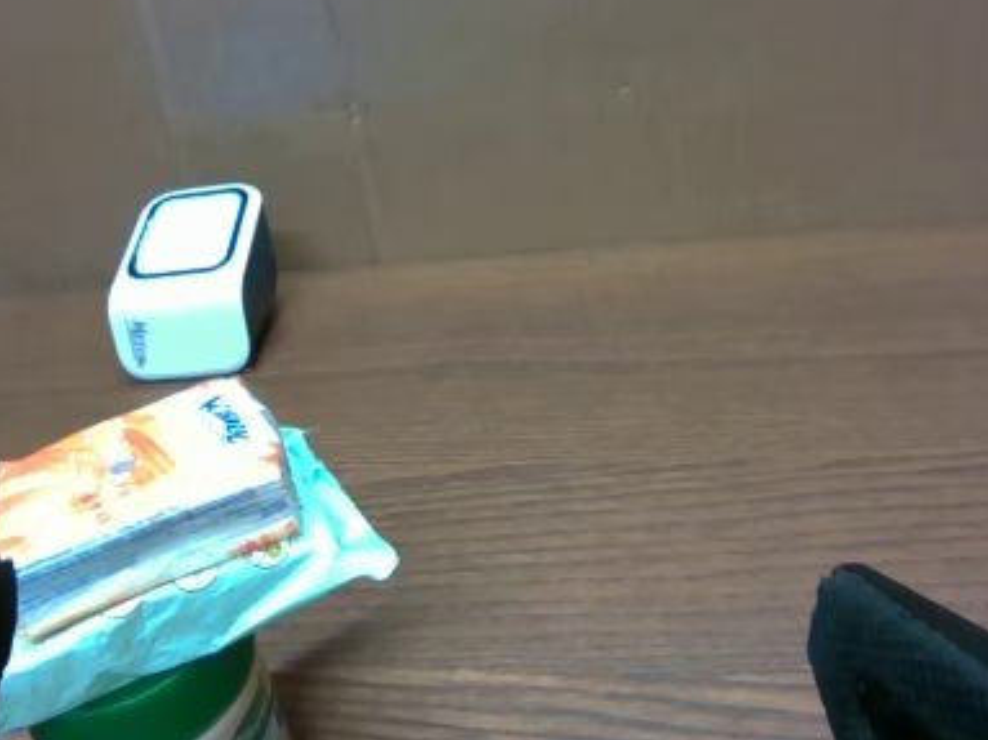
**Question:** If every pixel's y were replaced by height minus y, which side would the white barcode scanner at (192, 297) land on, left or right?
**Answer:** left

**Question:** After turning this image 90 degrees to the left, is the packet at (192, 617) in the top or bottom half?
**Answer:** bottom

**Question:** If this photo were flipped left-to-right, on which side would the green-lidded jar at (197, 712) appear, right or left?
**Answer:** right

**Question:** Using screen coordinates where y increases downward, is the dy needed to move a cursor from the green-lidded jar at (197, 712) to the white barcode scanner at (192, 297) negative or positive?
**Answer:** negative

